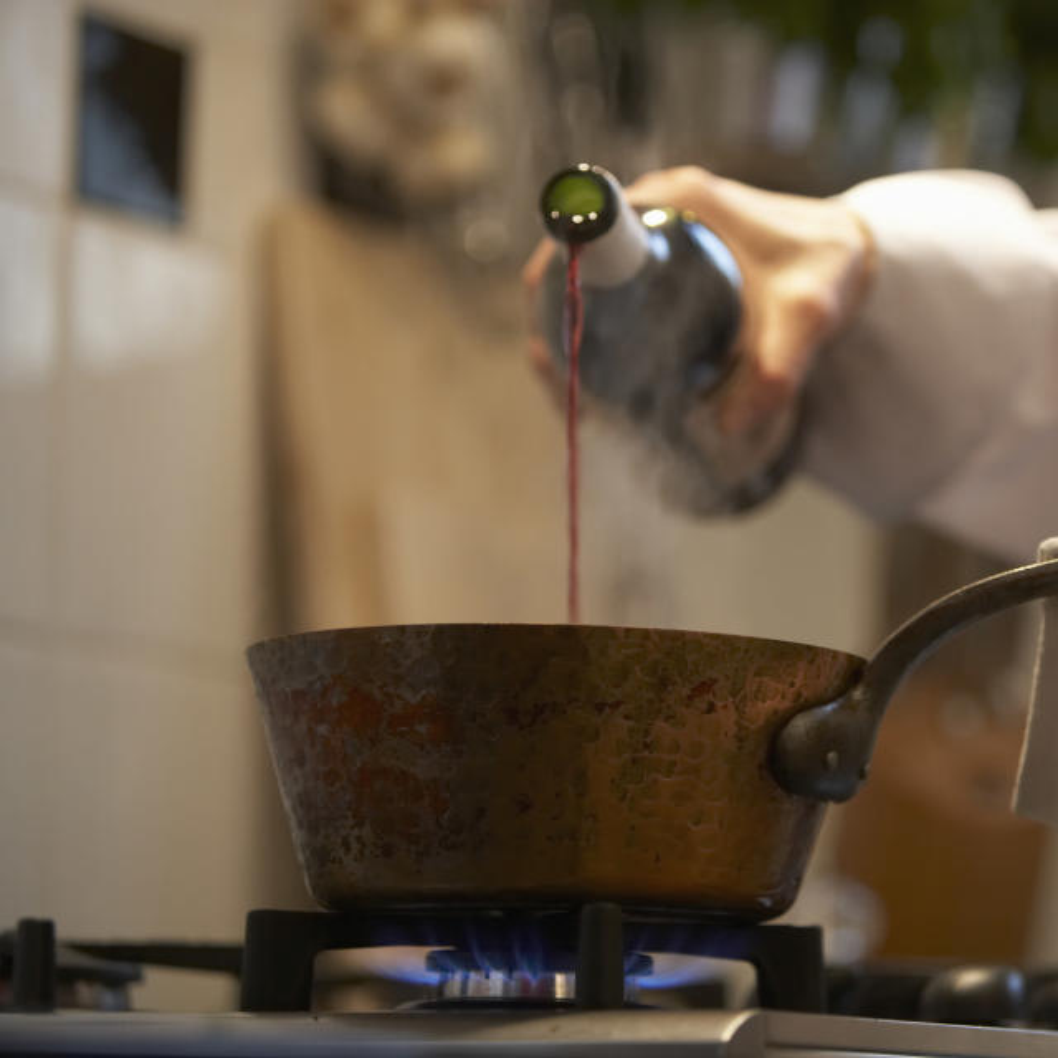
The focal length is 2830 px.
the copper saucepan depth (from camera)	811 mm
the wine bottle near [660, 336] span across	66 mm
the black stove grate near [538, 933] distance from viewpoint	841 mm
